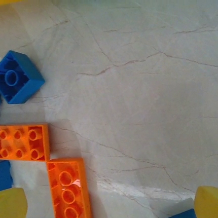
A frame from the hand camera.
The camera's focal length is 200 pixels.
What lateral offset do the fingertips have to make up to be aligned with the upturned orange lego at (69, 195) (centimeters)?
3.4 cm left
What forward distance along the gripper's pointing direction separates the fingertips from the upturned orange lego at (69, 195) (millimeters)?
60 mm
